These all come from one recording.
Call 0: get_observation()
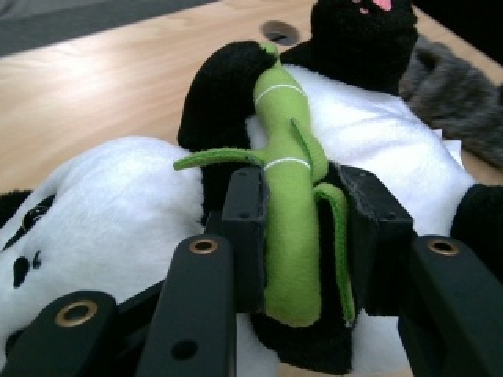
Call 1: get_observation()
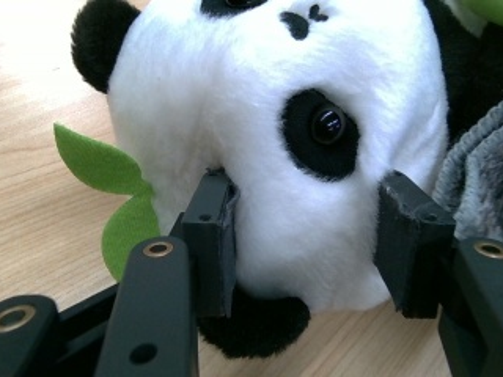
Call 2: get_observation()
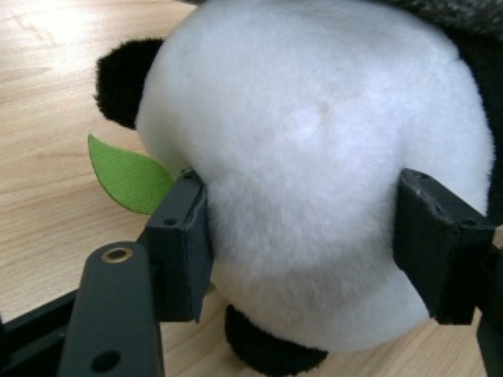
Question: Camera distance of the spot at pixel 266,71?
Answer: 0.082 m.

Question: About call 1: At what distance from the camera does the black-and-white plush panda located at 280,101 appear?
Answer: 0.083 m.

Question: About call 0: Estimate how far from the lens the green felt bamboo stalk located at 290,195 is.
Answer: 0.085 m.

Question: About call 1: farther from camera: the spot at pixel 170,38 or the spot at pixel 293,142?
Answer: The spot at pixel 170,38.

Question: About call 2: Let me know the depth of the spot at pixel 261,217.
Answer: 0.080 m.

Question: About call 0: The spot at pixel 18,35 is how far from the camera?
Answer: 1.243 m.

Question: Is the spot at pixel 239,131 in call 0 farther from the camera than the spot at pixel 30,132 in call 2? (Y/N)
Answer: N.

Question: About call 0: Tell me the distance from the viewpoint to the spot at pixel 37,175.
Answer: 0.256 m.

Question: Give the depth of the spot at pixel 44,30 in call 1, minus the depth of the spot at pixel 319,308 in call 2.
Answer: 0.132 m.

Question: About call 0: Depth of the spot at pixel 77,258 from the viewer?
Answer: 0.077 m.

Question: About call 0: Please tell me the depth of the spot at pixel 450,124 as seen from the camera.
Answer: 0.346 m.

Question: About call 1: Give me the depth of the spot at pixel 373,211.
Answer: 0.089 m.

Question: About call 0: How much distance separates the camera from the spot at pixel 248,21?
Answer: 0.412 m.

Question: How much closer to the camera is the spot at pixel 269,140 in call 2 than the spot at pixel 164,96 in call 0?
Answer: 0.243 m.

